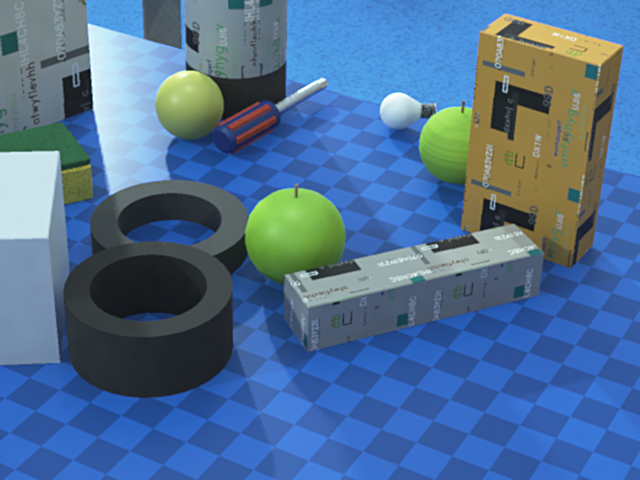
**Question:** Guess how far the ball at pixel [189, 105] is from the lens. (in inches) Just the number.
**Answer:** 45.0

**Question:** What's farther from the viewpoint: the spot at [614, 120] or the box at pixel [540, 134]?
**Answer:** spot at [614, 120]

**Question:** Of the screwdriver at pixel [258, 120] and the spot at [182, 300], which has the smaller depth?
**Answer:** spot at [182, 300]

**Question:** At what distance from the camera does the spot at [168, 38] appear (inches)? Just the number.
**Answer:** 97.1

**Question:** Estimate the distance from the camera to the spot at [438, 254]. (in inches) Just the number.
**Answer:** 38.3

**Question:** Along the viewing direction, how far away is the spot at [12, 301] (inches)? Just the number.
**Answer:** 35.1

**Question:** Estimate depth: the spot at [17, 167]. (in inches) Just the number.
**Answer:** 36.9

